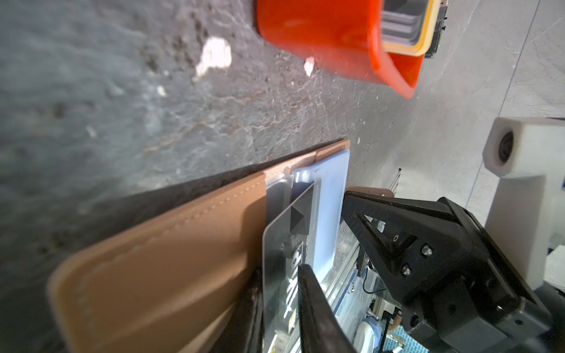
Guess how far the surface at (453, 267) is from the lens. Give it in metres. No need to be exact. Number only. 0.13
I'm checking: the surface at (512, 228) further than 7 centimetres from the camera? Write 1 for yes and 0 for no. 1
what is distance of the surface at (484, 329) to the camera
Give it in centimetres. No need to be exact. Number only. 10
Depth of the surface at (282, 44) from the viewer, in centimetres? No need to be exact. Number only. 7
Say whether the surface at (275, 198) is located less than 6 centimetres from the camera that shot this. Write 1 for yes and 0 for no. 0
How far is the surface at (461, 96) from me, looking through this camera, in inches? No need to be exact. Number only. 20
